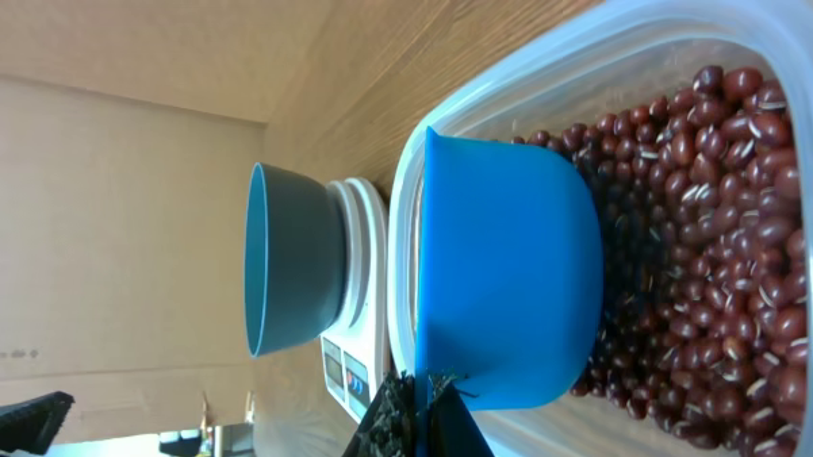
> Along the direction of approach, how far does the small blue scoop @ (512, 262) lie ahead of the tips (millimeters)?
approximately 23 mm
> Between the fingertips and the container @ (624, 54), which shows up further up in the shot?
the container @ (624, 54)
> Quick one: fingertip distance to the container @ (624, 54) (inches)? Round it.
approximately 4 in
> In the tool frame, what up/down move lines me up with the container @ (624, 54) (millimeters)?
up by 68 mm
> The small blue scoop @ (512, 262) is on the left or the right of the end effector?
right
